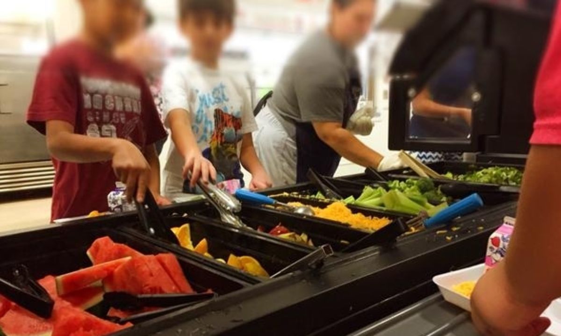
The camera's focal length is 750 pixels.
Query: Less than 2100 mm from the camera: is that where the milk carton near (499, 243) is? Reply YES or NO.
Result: YES.
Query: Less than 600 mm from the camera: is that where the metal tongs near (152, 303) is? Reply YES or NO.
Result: NO.
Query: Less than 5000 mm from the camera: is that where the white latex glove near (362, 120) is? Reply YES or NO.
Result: YES.
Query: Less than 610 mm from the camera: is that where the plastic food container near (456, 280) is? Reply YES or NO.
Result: NO.
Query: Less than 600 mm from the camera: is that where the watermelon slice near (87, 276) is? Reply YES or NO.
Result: NO.
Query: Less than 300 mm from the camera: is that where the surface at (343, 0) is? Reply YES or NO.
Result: NO.
